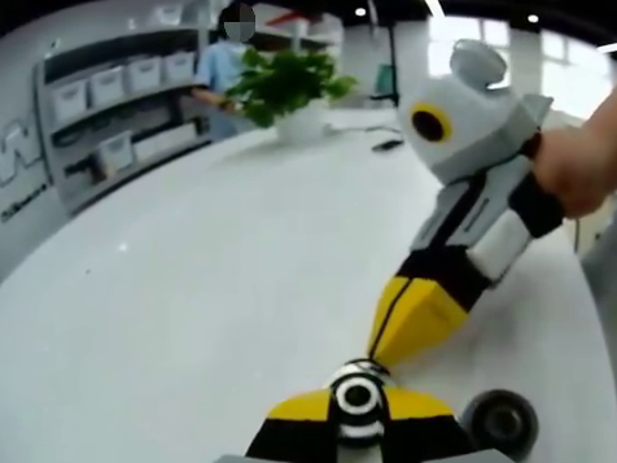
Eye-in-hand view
What's the 3D distance the bare metal wheel located at column 502, row 418 to the small metal wheel located at column 357, row 397? Round it. Reply in plain English.
About 7 centimeters, straight-line.

Does pixel column 201, row 90 appear deeper in the image than the bare metal wheel located at column 502, row 418? Return a boolean.
true

If you measured straight from pixel column 580, row 241 to pixel column 335, row 46 with a ruler, what would you get? Round it. Reply in plain English.
It comes to 461 centimeters.

Which is the far one, pixel column 456, row 225 or pixel column 580, row 241? Reply in plain English.
The more distant is pixel column 580, row 241.

